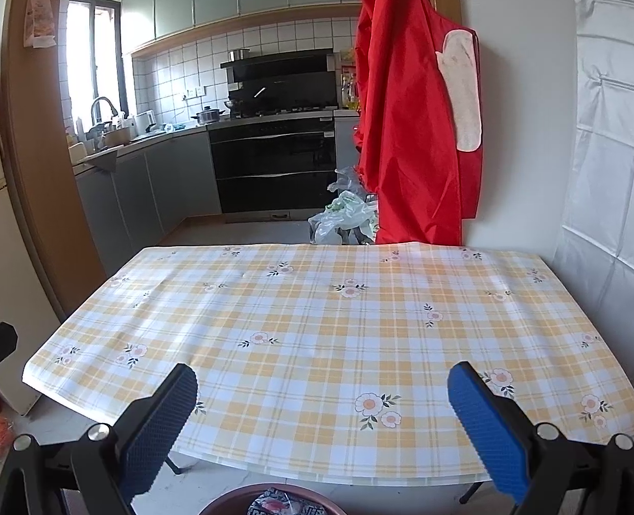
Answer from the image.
- Distance of the point at column 432, row 80 from the lens?
- About 57.6 cm.
- Tell me how far it is between the point at column 292, row 180 and the checked tablecloth at column 333, row 320.
- About 177.8 cm.
- Does the checked tablecloth at column 333, row 320 sit beyond the 100 cm mark from the camera? (Y/N)
- N.
- Is the point at column 292, row 180 less than 100 cm from the camera? (Y/N)
- N.
- Depth to the point at column 173, row 111, please.
- About 252.1 cm.
- At what distance from the camera does the point at column 67, row 264 appear?
- About 109.8 cm.
- Depth comparison between the point at column 356, row 194 and the point at column 143, row 364: which is farther?
- The point at column 356, row 194.
